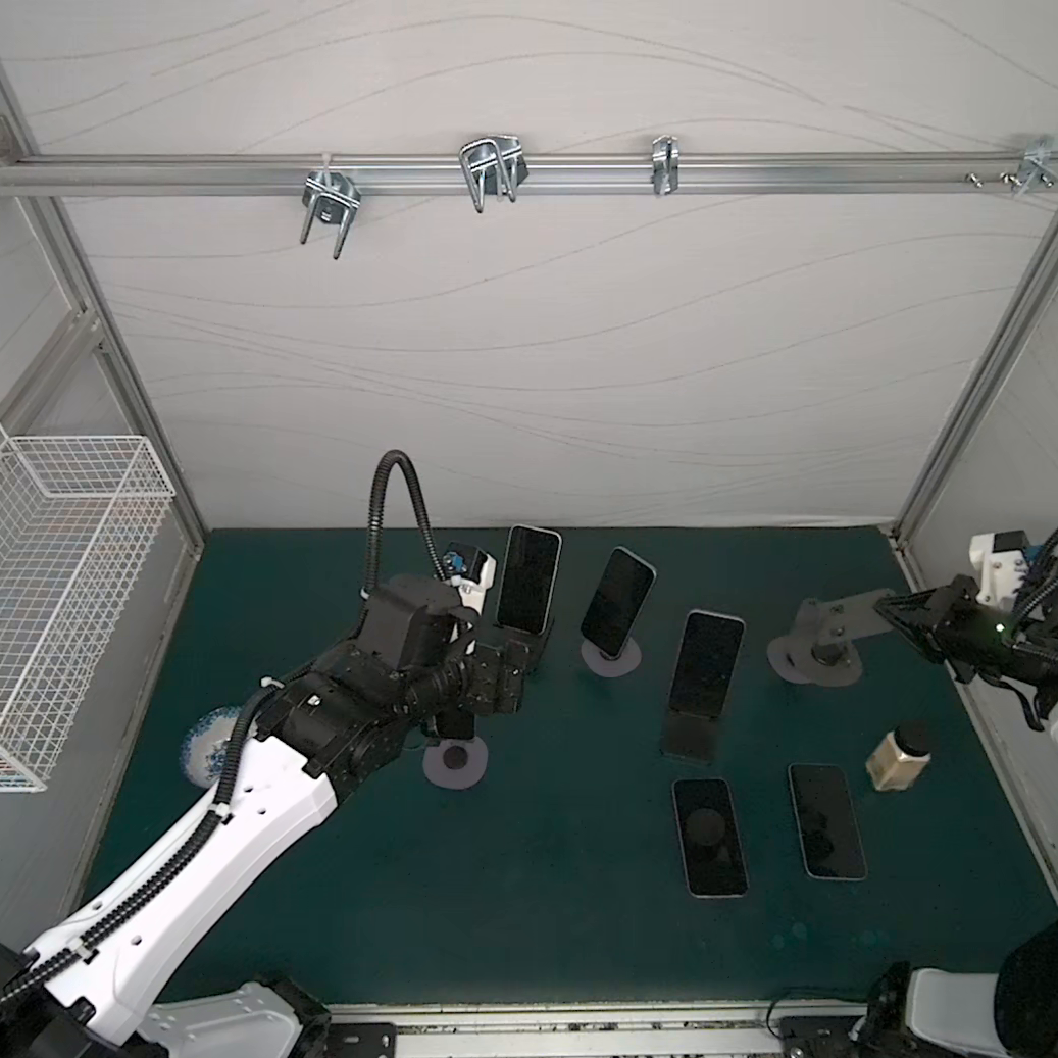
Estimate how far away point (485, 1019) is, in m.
0.784
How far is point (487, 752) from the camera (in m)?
0.987
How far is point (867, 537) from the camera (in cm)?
126.5
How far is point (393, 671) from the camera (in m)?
0.541
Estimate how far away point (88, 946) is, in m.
0.401
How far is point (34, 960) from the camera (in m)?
0.403
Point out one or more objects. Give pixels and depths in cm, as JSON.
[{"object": "centre cracked phone", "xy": [703, 805], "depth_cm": 93.9}, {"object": "grey round stand", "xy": [453, 762], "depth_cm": 97.8}, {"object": "black stand", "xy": [679, 740], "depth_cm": 101.1}]
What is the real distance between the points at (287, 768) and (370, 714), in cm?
7.3
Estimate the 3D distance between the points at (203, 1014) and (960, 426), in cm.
117.6
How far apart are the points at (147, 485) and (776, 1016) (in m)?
0.858
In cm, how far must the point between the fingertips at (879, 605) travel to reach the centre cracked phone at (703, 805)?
32.8
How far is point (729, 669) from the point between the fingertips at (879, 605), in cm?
20.0
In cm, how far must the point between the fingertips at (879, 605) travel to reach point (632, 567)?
30.2
